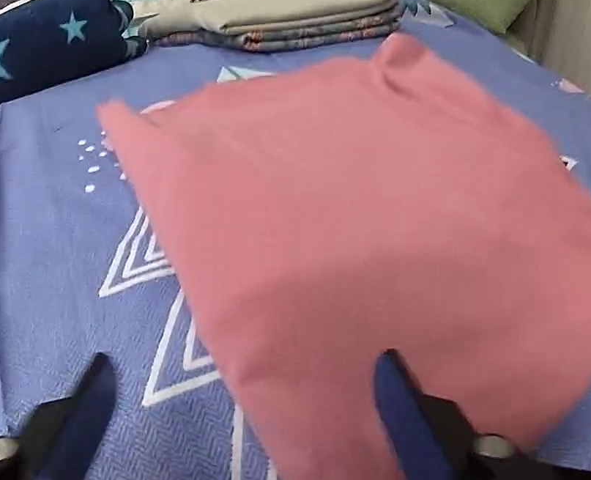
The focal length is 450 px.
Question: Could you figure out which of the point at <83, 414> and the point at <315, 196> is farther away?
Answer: Comparing how far the point at <83, 414> and the point at <315, 196> are from the camera, the farther is the point at <315, 196>.

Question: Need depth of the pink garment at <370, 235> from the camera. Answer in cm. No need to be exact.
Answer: The estimated depth of the pink garment at <370, 235> from the camera is 18 centimetres.

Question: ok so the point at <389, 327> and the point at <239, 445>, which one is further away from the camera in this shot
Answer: Between the point at <389, 327> and the point at <239, 445>, the object deeper in the scene is the point at <389, 327>.

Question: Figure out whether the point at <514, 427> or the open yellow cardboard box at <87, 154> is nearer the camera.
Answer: There isn't an open yellow cardboard box in this view.

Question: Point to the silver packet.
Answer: I don't see the silver packet anywhere in the frame.

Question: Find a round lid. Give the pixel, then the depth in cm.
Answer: I don't see any round lid in this image.

